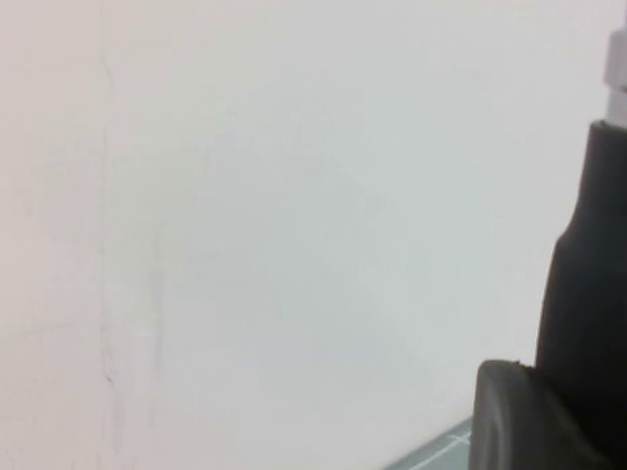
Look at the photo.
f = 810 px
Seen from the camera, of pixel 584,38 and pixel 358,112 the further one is pixel 584,38.
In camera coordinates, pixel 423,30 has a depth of 0.349 m.
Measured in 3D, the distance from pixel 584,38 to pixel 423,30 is 0.120 m.
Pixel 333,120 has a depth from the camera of 0.332 m.
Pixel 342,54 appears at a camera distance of 0.325 m.
